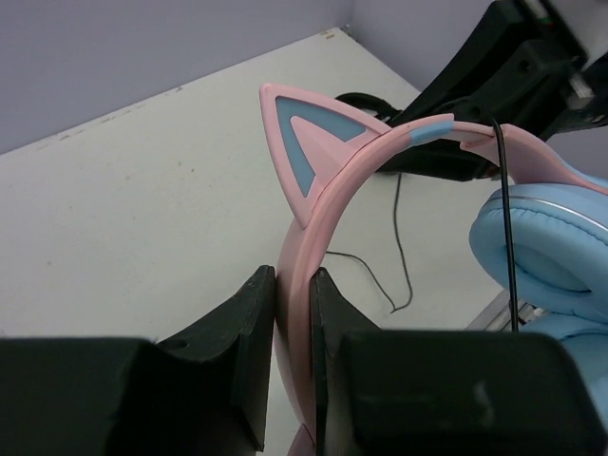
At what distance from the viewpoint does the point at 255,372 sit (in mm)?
86

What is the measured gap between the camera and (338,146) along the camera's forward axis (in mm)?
138

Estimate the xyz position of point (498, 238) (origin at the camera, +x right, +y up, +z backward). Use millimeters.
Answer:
(104, -3, -201)

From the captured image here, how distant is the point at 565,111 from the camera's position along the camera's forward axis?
8.03 inches

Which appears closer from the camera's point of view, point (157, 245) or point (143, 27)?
point (157, 245)

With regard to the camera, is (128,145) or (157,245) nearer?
(157,245)

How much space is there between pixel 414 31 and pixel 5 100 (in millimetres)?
797

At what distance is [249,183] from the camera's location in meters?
0.656

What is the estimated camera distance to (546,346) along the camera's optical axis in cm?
3.5

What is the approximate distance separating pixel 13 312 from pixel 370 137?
57.1 cm

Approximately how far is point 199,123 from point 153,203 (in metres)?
0.199

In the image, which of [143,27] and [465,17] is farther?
[465,17]

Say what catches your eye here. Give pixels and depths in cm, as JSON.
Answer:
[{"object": "cat ear", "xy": [309, 142], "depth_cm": 13.5}, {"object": "pink headband", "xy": [328, 190], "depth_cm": 13.4}]

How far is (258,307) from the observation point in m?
0.099

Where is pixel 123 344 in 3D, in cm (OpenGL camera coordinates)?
(-1.7, -1.0, -3.4)

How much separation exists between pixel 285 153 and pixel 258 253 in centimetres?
46.6

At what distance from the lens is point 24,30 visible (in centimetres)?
52.5

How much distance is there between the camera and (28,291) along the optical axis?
514mm
